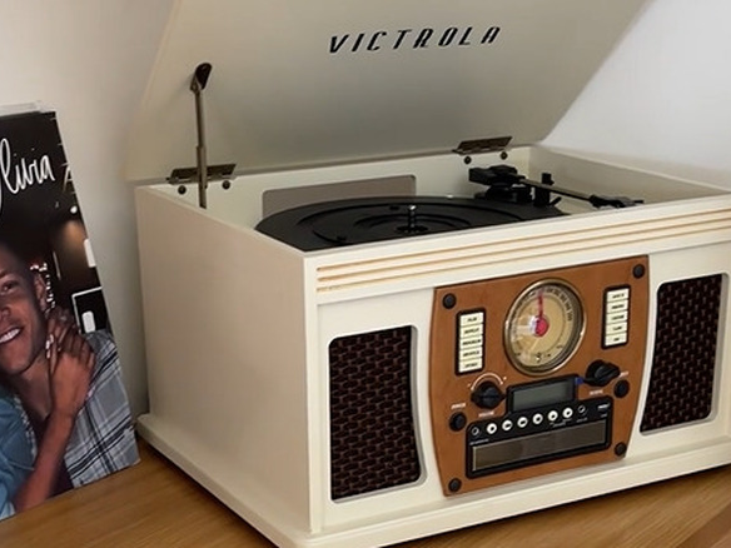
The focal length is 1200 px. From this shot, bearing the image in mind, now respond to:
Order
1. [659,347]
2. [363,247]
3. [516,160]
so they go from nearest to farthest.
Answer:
[363,247]
[659,347]
[516,160]

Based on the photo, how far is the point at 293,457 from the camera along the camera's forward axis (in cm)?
108

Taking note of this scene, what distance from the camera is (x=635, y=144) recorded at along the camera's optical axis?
1557mm

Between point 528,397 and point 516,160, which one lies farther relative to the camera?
point 516,160

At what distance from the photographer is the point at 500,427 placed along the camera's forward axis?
1142 mm

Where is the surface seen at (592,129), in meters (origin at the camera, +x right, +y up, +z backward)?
(0.30, 0.19, -1.59)

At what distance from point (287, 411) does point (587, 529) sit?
32cm

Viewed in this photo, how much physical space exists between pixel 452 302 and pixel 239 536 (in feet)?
1.00

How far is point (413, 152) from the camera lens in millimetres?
1502

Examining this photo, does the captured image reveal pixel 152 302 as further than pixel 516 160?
No

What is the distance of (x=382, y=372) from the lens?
1.09 m

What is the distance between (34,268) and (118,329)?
0.71 feet

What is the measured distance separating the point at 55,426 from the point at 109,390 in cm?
8

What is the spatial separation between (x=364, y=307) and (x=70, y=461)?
387 millimetres

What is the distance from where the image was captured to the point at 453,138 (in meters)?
1.51

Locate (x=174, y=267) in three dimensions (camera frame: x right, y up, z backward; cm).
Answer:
(-20, 1, -125)

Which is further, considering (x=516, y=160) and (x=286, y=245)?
(x=516, y=160)

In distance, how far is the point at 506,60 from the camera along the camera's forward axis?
4.67ft

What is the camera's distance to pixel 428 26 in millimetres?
1304

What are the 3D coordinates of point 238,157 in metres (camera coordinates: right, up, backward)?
(-0.14, 0.13, -1.36)

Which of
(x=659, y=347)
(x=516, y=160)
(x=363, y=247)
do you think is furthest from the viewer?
(x=516, y=160)

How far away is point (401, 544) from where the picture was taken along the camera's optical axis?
1.12 m

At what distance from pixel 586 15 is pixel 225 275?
1.86 ft
